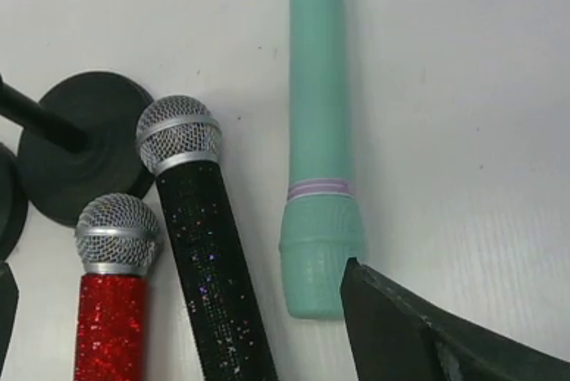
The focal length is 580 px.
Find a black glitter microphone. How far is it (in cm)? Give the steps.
Location: (178, 134)
Endpoints: (188, 312), (254, 296)
Span in pixels = sqrt((254 - 188)^2 + (312 - 296)^2) = 68 px
Real span ≈ 3.7 cm
Depth = focal length * real span / span in pixels = 580 * 3.7 / 68 = 31.6 cm
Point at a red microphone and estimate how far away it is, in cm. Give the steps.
Location: (116, 230)
Endpoints: (73, 373), (141, 376)
Span in pixels = sqrt((141 - 73)^2 + (376 - 373)^2) = 68 px
Real span ≈ 3.8 cm
Depth = focal length * real span / span in pixels = 580 * 3.8 / 68 = 32.4 cm
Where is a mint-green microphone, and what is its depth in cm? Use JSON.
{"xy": [322, 224], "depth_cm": 29.0}
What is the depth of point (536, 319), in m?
0.282
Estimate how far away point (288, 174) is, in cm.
32.0
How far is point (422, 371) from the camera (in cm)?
9.8
